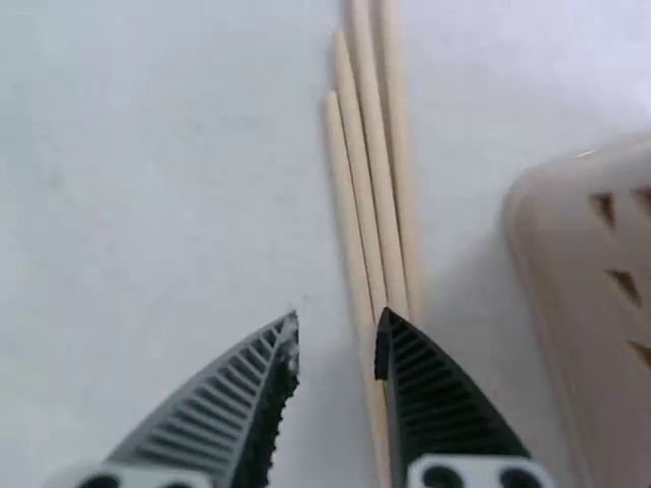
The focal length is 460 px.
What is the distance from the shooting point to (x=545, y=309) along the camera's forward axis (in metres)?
0.147

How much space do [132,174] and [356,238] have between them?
0.264 ft

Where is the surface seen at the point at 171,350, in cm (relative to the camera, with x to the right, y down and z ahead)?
(-5.3, 3.6, 15.8)

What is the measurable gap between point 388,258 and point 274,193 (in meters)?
0.044

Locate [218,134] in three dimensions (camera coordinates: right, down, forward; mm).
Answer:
(-37, -38, 158)

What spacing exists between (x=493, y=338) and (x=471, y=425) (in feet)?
0.236

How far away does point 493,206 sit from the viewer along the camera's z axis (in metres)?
0.152

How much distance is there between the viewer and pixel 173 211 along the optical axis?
0.159 meters

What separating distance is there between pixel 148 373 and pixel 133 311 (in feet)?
0.071

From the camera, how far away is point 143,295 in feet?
0.522

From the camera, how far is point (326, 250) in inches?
6.12

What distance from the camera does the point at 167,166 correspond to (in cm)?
15.9

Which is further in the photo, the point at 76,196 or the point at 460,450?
the point at 76,196

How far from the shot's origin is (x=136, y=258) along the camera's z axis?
16.0 cm

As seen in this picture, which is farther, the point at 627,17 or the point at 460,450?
the point at 627,17

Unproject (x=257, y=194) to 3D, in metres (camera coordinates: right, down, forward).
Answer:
(-0.024, -0.017, 0.157)

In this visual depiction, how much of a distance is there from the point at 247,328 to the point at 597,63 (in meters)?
0.143

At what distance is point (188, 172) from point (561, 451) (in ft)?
0.512

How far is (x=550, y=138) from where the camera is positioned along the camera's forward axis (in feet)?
0.490

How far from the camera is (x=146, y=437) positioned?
0.085 meters

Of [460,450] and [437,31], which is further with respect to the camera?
[437,31]
